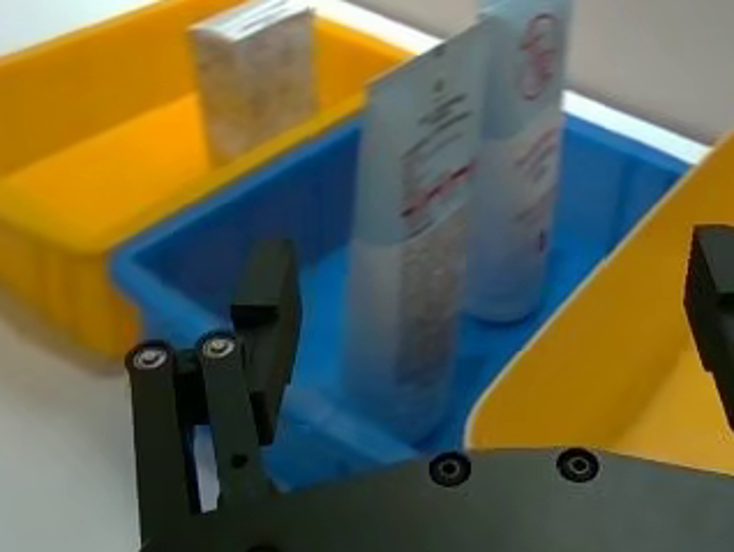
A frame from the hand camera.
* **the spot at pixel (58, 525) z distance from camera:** 38.6 cm.
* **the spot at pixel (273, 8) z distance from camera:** 45.8 cm.
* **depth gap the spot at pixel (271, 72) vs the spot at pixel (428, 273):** 11.2 cm.
